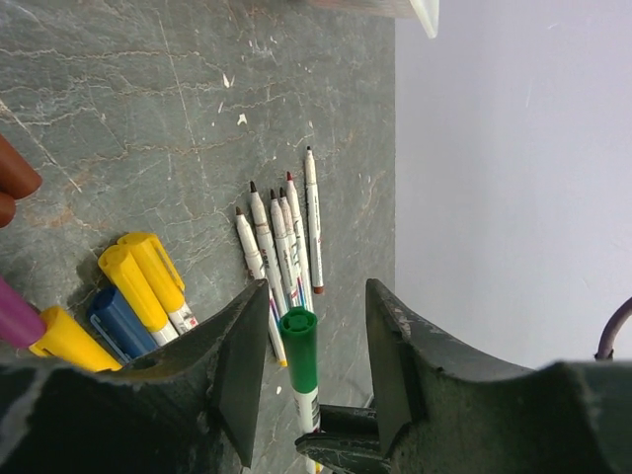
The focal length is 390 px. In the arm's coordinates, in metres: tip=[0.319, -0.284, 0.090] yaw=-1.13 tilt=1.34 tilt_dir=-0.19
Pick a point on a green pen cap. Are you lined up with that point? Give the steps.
Green pen cap: pixel (297, 326)
Spot straight below the gripper: (175, 281)
Error right in the image ≈ -0.024 m (measured in the arm's xy plane; from this camera angle, the point appears right of the landing spot)
Error up in the image ≈ -0.011 m
Image right, in the arm's axes = (cos(yaw), sin(yaw)) = (cos(-1.13), sin(-1.13)) = (0.427, -0.904)
Image up, in the arm's axes = (-sin(yaw), cos(yaw)) = (0.904, 0.427)
Move = error right × image right + error up × image up = -0.024 × (0.427, -0.904) + (-0.011) × (0.904, 0.427) = (-0.020, 0.017) m
New position = tip + move = (0.319, -0.284) + (-0.020, 0.017) = (0.299, -0.267) m
Distance to move = √((-0.020)² + 0.017²) = 0.026 m
Lined up (within 0.02 m)? 0.026 ≥ 0.02, so no
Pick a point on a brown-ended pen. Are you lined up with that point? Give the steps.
Brown-ended pen: pixel (21, 180)
Spot straight below the gripper: (175, 281)
Error right in the image ≈ -0.065 m
Error up in the image ≈ 0.035 m
Image right, in the arm's axes = (cos(yaw), sin(yaw)) = (cos(-1.13), sin(-1.13)) = (0.427, -0.904)
Image up, in the arm's axes = (-sin(yaw), cos(yaw)) = (0.904, 0.427)
Move = error right × image right + error up × image up = -0.065 × (0.427, -0.904) + 0.035 × (0.904, 0.427) = (0.004, 0.074) m
New position = tip + move = (0.319, -0.284) + (0.004, 0.074) = (0.323, -0.210) m
Distance to move = √(0.004² + 0.074²) = 0.074 m
Lined up (within 0.02 m)? 0.074 ≥ 0.02, so no
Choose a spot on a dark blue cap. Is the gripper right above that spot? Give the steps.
Dark blue cap: pixel (113, 318)
Spot straight below the gripper: (175, 281)
Error right in the image ≈ -0.030 m
Error up in the image ≈ -0.012 m
Image right, in the arm's axes = (cos(yaw), sin(yaw)) = (cos(-1.13), sin(-1.13)) = (0.427, -0.904)
Image up, in the arm's axes = (-sin(yaw), cos(yaw)) = (0.904, 0.427)
Move = error right × image right + error up × image up = -0.030 × (0.427, -0.904) + (-0.012) × (0.904, 0.427) = (-0.024, 0.022) m
New position = tip + move = (0.319, -0.284) + (-0.024, 0.022) = (0.295, -0.262) m
Distance to move = √((-0.024)² + 0.022²) = 0.033 m
Lined up (within 0.02 m)? 0.033 ≥ 0.02, so no
